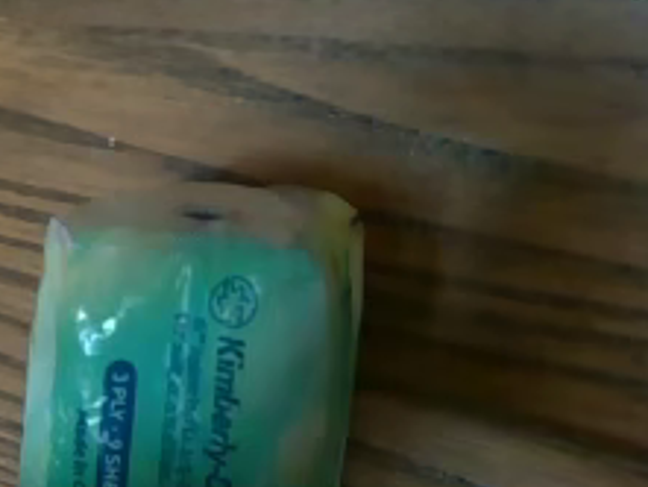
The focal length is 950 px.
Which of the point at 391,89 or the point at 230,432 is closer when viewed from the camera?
the point at 230,432

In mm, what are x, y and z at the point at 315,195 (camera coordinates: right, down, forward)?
(-2, -6, 119)

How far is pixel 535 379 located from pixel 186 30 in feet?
0.207

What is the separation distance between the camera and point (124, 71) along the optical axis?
0.129 meters

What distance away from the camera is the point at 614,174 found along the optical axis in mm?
119

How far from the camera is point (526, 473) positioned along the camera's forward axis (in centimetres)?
12.4

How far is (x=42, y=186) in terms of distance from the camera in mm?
133

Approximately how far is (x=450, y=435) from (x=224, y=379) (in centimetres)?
5.7

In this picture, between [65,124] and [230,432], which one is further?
[65,124]

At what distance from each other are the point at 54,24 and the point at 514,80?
63 millimetres

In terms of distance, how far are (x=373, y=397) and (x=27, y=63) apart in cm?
6.7

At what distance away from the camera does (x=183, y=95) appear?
128 millimetres

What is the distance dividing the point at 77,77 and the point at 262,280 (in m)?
0.068

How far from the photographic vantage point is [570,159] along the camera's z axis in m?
0.119

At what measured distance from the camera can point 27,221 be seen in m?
0.134

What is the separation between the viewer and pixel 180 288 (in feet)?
0.244

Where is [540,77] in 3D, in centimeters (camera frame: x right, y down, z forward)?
(2.5, -2.0, 11.9)

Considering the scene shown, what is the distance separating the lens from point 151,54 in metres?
0.128

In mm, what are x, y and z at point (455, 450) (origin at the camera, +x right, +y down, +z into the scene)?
(16, 26, 126)
